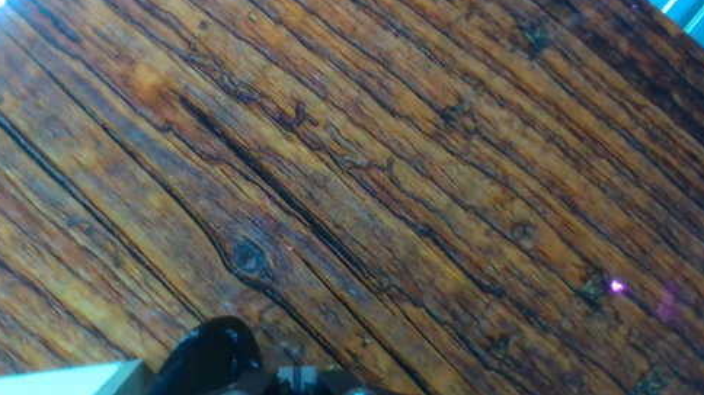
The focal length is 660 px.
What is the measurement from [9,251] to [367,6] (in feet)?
0.932

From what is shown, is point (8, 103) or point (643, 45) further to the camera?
point (643, 45)

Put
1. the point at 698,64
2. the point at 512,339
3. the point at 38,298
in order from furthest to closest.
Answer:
the point at 698,64, the point at 512,339, the point at 38,298

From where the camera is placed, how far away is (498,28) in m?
0.461

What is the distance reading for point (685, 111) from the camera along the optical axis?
0.476m

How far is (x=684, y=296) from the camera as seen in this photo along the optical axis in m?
0.466

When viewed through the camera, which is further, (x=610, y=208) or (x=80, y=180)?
(x=610, y=208)

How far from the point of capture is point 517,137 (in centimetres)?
45.8

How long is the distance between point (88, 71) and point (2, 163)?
8.0 cm

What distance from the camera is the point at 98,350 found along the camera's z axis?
0.411m

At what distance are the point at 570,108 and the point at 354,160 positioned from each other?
0.508 feet

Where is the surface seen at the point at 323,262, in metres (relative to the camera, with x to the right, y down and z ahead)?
(-0.019, 0.043, 0.434)

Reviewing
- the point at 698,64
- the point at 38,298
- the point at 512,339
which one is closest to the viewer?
the point at 38,298

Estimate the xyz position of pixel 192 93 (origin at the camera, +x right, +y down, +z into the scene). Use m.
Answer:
(-0.105, -0.069, 0.429)

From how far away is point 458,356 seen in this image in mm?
442

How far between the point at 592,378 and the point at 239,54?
32.1cm

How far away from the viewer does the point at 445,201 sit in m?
0.448

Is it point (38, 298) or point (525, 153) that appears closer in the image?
point (38, 298)

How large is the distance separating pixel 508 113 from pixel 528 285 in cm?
11.7

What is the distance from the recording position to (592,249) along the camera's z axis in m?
0.460

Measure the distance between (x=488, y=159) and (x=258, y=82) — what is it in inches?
6.46

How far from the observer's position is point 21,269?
0.407 meters

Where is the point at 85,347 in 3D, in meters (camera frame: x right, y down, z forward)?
(-0.170, 0.096, 0.410)
